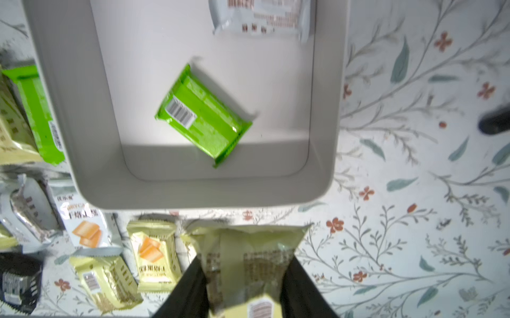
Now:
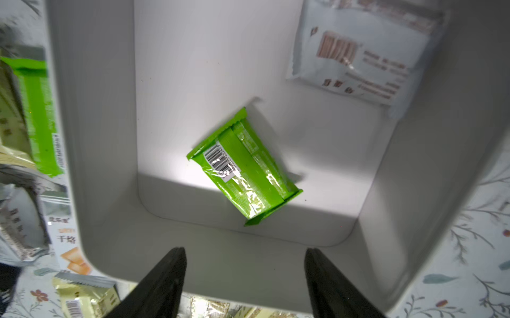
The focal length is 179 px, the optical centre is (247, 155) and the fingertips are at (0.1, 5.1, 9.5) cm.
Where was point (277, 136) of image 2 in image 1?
[224, 86]
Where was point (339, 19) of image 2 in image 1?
out of view
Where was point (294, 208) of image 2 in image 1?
[255, 145]
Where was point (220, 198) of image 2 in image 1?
[192, 150]
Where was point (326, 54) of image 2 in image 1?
[233, 2]
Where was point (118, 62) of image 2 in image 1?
[86, 49]
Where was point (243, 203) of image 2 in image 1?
[206, 145]
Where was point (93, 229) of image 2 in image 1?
[87, 179]
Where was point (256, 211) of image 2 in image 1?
[218, 150]
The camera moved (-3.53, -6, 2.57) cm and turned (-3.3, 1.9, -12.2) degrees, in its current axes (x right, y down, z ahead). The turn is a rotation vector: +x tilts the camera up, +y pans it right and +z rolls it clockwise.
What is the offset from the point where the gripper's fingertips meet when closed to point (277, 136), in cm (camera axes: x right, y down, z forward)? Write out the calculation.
In image 1: (224, 86)
Lens distortion: small
Without the rotation = (224, 86) rotated by (3.3, -1.9, 12.2) degrees = (234, 70)
Parallax in y = 70 - 136 = -66 px
Pixels from centre = 70 - 155 = -85 px
Depth = (focal length × move down - pixels from centre × move ahead) / parallax = (179 × (-6) - (-85) × 2.57) / (-66) = (-1074 - (-218.45)) / (-66) = -855.55 / (-66) = 13.0 cm
Right of the camera = (x - centre x) × depth / focal length = (277 - 247) × 13.0 / 179 = 2.2 cm
Down from the camera = (y - centre y) × depth / focal length = (136 - 155) × 13.0 / 179 = -1.4 cm
From the fingertips = (right, down, depth) - fingertips = (2.2, -1.4, 13.0) - (0.1, 5.1, 9.5) = (2.1, -6.5, 3.5) cm
Would closing now pinch that exact spot? no
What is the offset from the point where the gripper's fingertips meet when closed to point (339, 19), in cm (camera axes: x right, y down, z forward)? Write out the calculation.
In image 1: out of view, so can't triangulate
Estimated depth ≈ 9.6 cm
Right of the camera ≈ 5.0 cm
Down from the camera ≈ -6.9 cm
From the fingertips = (right, down, depth) - fingertips = (5.0, -6.9, 9.6) - (0.1, 5.1, 9.5) = (4.9, -12.0, 0.1) cm
Would closing now pinch that exact spot? no
